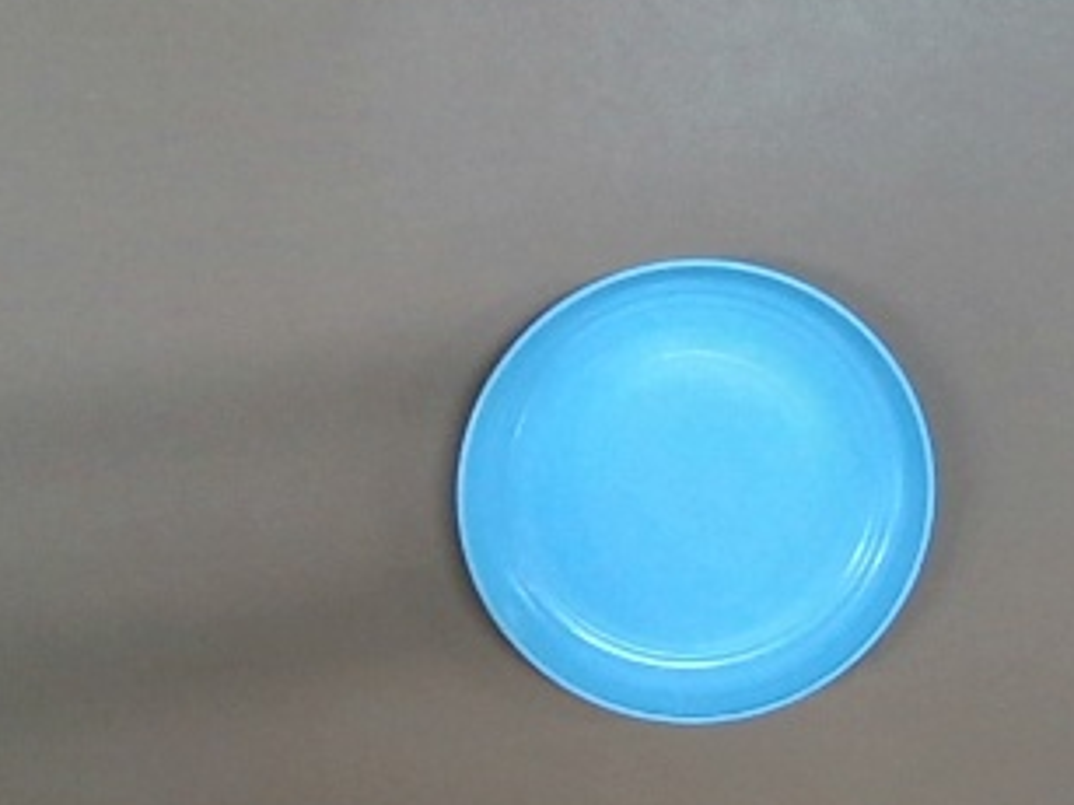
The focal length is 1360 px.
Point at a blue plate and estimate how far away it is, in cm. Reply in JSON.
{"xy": [697, 453], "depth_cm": 57.6}
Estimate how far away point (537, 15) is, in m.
0.54
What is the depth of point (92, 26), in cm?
54.3
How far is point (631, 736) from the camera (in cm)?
60.7
